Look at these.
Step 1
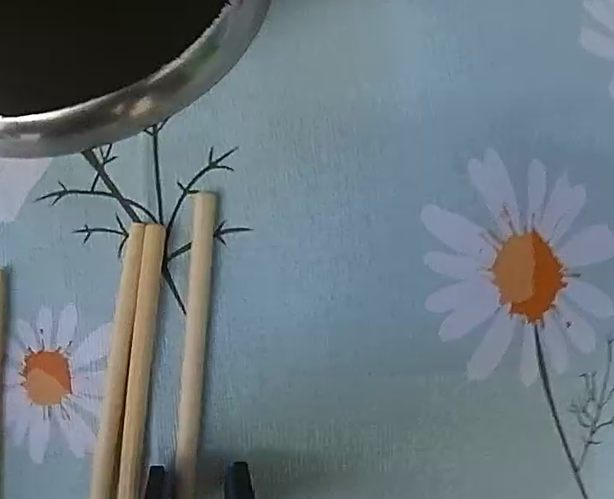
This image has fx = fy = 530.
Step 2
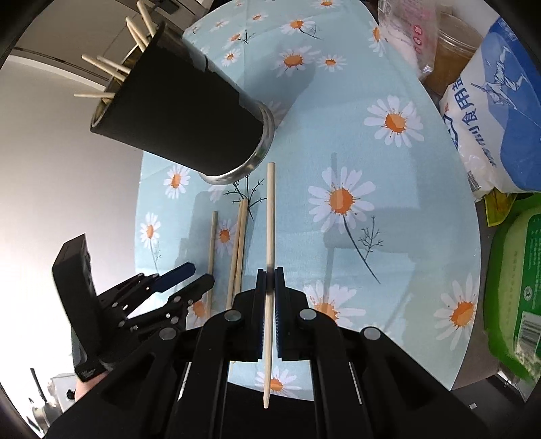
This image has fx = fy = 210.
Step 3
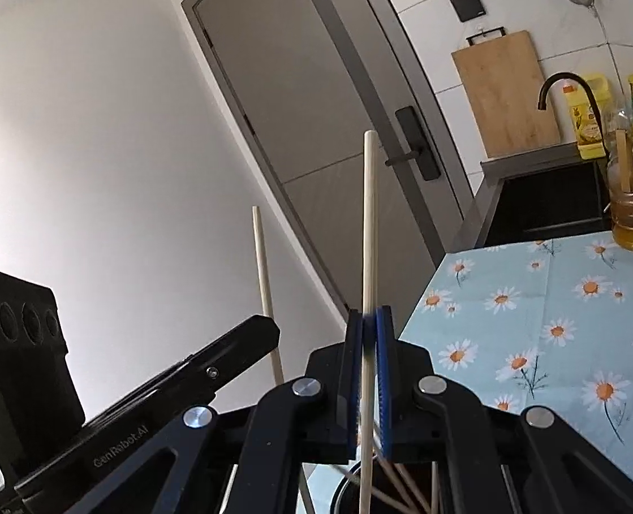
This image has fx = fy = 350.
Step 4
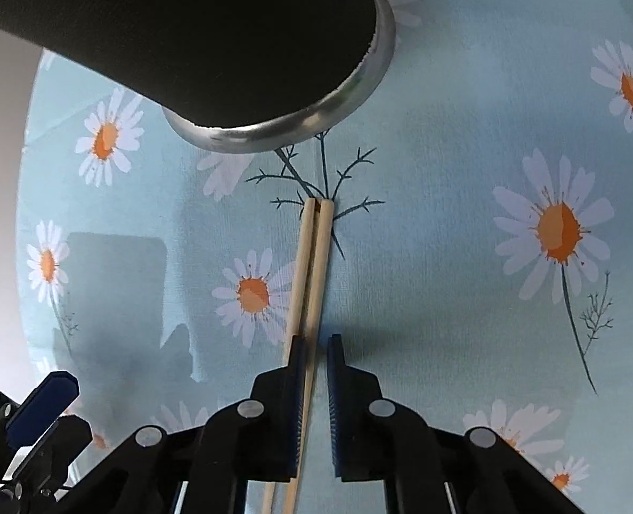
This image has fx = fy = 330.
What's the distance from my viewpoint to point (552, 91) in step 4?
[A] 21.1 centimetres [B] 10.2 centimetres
B
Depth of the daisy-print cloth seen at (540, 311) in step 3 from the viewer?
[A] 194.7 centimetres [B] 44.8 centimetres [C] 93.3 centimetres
B
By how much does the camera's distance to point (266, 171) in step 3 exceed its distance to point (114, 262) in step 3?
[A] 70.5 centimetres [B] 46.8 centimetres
B
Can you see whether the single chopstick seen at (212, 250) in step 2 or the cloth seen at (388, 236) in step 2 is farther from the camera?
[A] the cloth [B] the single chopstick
B
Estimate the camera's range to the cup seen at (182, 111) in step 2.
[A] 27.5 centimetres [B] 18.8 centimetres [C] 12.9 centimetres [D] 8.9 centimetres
C
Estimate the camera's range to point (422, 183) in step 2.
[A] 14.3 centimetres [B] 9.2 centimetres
A
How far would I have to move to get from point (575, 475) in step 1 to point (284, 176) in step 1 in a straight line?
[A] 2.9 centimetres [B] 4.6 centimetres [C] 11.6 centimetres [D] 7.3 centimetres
C
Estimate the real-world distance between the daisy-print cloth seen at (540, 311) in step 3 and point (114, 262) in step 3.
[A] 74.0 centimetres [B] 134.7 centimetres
B
